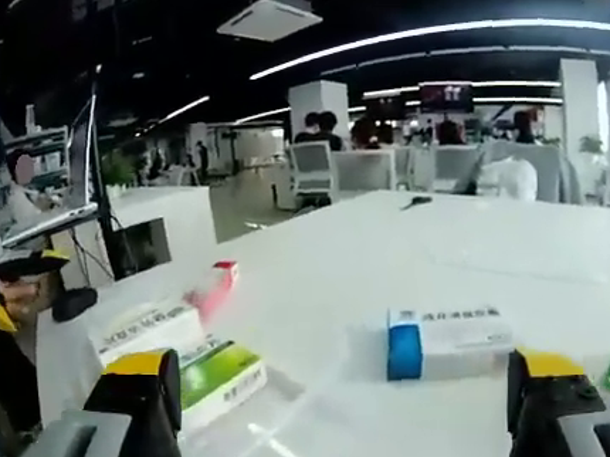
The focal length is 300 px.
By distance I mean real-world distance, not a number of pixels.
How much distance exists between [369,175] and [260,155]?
3.787m

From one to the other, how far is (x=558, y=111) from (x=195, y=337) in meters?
6.178

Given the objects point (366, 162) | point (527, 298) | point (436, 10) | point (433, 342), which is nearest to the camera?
point (433, 342)

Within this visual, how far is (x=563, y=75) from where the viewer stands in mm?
3285

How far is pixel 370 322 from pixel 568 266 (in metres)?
0.356

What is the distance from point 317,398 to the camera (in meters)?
0.228

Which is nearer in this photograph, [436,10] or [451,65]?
[436,10]

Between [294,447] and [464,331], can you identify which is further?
[464,331]

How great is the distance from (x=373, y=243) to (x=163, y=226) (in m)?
1.670

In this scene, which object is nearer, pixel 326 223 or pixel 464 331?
pixel 464 331

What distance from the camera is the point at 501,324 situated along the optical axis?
22.9cm

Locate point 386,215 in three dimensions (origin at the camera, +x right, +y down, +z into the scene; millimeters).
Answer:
(222, -37, 799)

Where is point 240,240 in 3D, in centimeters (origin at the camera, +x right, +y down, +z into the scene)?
(-15.4, 2.9, 70.9)

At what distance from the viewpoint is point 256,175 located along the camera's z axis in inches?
201.15

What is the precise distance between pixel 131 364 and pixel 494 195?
4.395ft

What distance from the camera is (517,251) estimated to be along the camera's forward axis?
0.446 m

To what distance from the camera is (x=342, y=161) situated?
2.124 metres

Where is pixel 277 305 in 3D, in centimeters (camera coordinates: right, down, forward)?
(-3.8, 10.3, 39.3)

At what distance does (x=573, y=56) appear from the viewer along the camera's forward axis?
9.770 feet

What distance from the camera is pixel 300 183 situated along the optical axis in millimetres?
3030

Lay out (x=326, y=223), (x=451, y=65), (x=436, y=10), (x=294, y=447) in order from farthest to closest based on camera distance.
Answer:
(x=451, y=65), (x=436, y=10), (x=326, y=223), (x=294, y=447)

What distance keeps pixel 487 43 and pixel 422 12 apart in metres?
1.736

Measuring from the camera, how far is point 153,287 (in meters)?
0.479
